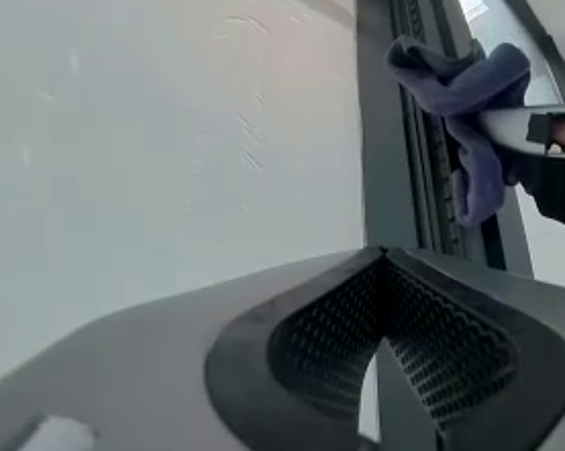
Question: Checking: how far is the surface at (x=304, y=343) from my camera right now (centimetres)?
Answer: about 8.6 centimetres

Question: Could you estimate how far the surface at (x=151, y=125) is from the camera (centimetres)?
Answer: about 18.8 centimetres

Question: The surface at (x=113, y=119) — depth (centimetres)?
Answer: about 17.6 centimetres

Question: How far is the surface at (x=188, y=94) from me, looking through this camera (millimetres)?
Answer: about 200 millimetres

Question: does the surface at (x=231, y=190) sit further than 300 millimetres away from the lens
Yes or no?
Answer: no

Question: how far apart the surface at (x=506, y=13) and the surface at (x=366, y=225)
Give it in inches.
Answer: about 60.8 inches

